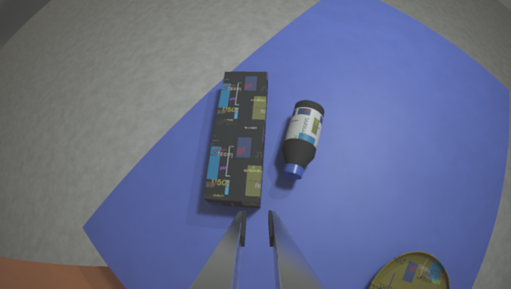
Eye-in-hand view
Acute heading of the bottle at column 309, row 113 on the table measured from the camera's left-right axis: 72°
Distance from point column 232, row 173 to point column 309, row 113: 15.0 cm
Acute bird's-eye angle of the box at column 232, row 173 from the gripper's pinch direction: 86°
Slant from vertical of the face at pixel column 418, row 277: 90°
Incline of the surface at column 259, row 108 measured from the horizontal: 0°
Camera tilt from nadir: 25°
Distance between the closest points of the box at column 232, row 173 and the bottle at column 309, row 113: 2.9 cm
